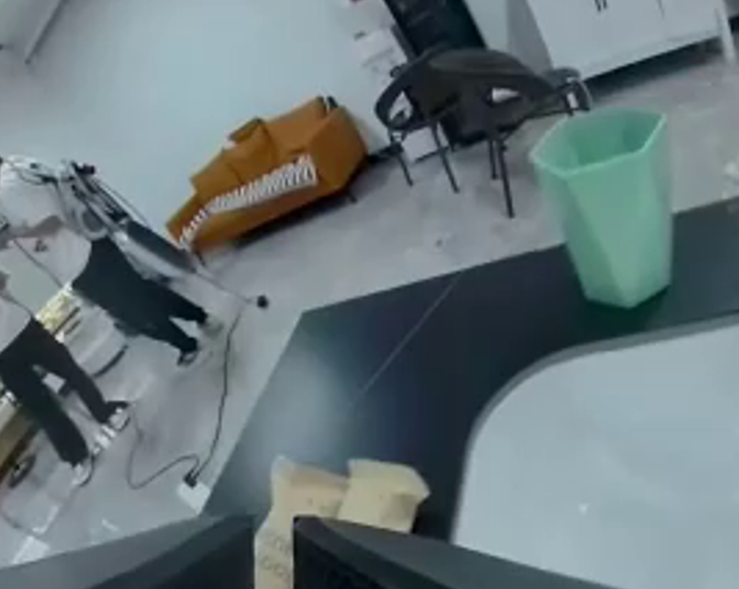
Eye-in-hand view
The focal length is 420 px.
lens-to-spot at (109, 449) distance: 1.91 metres
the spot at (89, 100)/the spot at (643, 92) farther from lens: the spot at (89, 100)
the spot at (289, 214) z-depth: 3.31 metres
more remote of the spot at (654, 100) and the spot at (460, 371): the spot at (654, 100)
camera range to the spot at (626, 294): 0.23 metres
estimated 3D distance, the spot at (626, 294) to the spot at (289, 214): 3.24 metres
